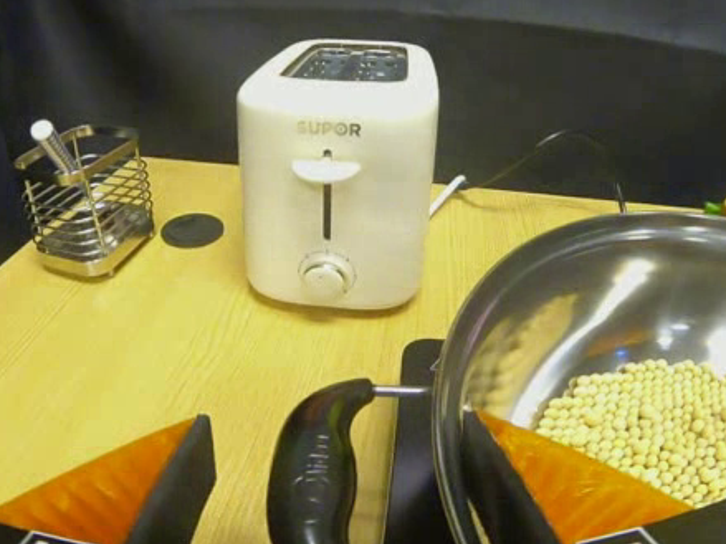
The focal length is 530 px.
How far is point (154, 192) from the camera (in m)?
0.499
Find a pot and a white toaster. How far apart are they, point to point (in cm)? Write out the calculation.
Pot: pixel (670, 288), depth ~ 23.7 cm
White toaster: pixel (339, 101), depth ~ 28.0 cm
Offset in the image plane ~ 20.7 cm
Depth offset = 28.0 - 23.7 = 4.3 cm
Straight-line distance = sqrt(offset in the image plane**2 + depth offset**2) = sqrt(20.7**2 + 4.3**2) = 21.1 cm
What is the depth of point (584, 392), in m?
0.214
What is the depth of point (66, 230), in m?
0.330
